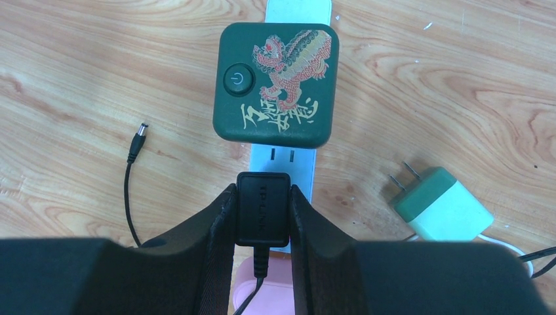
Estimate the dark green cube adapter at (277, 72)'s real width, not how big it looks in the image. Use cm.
5.5 centimetres
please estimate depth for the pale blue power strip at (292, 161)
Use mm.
187 millimetres
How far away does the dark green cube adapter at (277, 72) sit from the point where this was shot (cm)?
12.7 centimetres
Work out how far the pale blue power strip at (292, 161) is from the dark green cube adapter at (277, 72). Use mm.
73 millimetres
